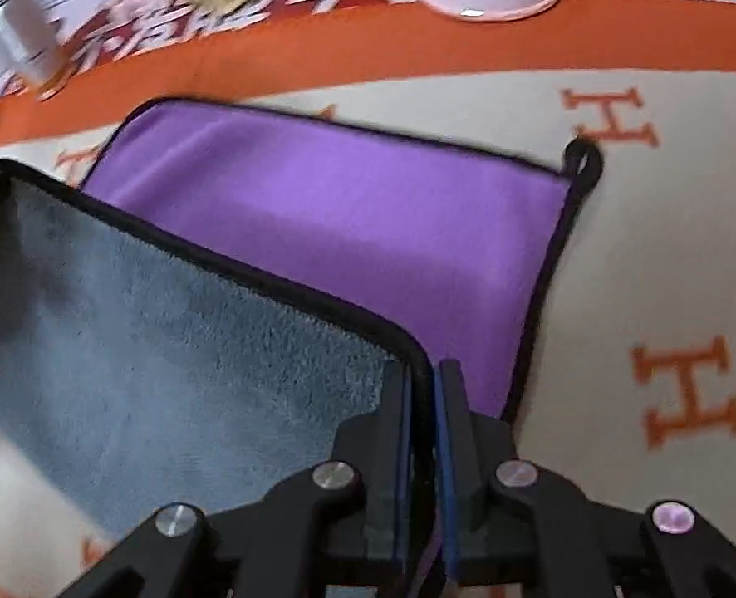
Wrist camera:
Can the camera see the towel right now?
=> yes
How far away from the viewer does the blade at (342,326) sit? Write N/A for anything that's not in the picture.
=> N/A
